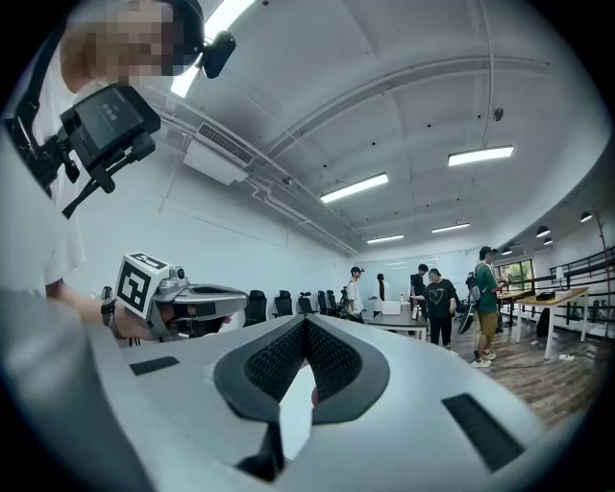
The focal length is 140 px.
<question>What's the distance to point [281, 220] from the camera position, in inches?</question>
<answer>The camera is 140.6 inches from point [281, 220].</answer>
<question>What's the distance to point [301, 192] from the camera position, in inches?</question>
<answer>The camera is 138.2 inches from point [301, 192].</answer>
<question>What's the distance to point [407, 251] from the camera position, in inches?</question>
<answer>The camera is 190.1 inches from point [407, 251].</answer>
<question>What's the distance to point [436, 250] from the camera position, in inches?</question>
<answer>The camera is 162.3 inches from point [436, 250].</answer>
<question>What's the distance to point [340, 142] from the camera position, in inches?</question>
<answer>The camera is 87.5 inches from point [340, 142].</answer>
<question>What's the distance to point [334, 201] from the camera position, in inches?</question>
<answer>The camera is 160.6 inches from point [334, 201].</answer>
